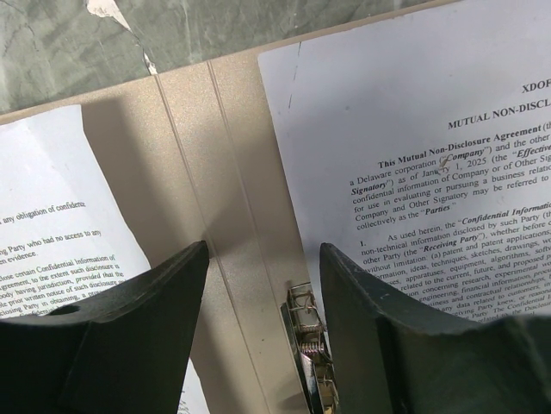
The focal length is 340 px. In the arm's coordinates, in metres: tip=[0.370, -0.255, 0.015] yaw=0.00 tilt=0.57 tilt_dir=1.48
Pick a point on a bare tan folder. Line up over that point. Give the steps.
Bare tan folder: at (182, 138)
Spot straight below the gripper: (260, 247)
Offset right in the image ≈ -0.031 m
Offset up in the image ≈ 0.048 m
Image right, in the arm's axes = (cos(yaw), sin(yaw)) = (cos(0.00), sin(0.00)) = (1.000, 0.000)
Image up, in the arm's axes = (-sin(yaw), cos(yaw)) = (0.000, 1.000)
Move = offset right * image right + offset up * image up = -0.031 * (1.000, 0.000) + 0.048 * (0.000, 1.000) = (-0.031, 0.048) m
New position = tip + move = (0.370, -0.255) + (-0.031, 0.048) = (0.339, -0.207) m
Distance to move = sqrt((-0.031)^2 + 0.048^2) = 0.057 m
Lined up already (within 0.02 m)? 0.057 >= 0.02, so no
